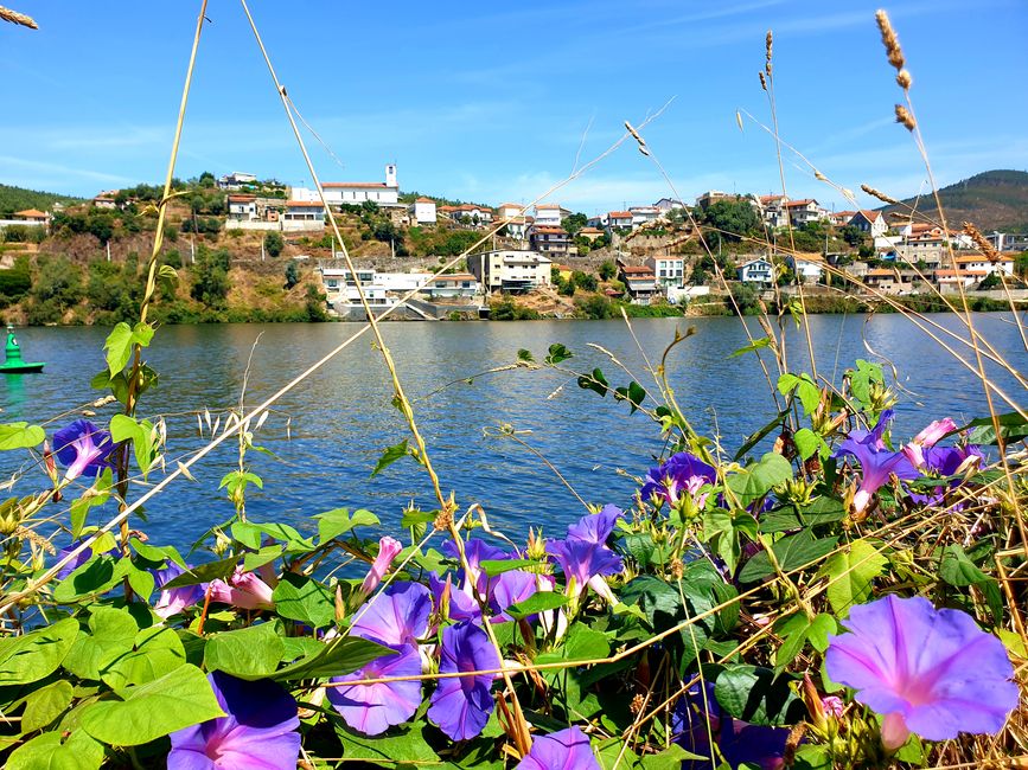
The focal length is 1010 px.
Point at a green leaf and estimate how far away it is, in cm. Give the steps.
Position in the image: (153, 708)
Endpoints: (83, 729), (212, 691)
Span in pixels = √((212 − 83)² + (729 − 691)²) = 134 px
Real span ≈ 6.0 cm
Depth = focal length × real span ÷ span in pixels = 1010 × 6.0 ÷ 134 = 45.2 cm
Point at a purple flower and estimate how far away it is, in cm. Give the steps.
Position in the image: (923, 671)
Endpoints: (832, 637), (1015, 706)
Span in pixels = √((1015 − 832)² + (706 − 637)²) = 196 px
Real span ≈ 8.4 cm
Depth = focal length × real span ÷ span in pixels = 1010 × 8.4 ÷ 196 = 43.3 cm
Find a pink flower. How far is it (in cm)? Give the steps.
Position in the image: (243, 591)
Endpoints: (211, 585), (274, 601)
Span in pixels = √((274 − 211)² + (601 − 585)²) = 65 px
Real span ≈ 3.9 cm
Depth = focal length × real span ÷ span in pixels = 1010 × 3.9 ÷ 65 = 60.6 cm
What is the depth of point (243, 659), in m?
0.496
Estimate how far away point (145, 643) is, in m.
0.508
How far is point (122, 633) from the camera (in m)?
0.516
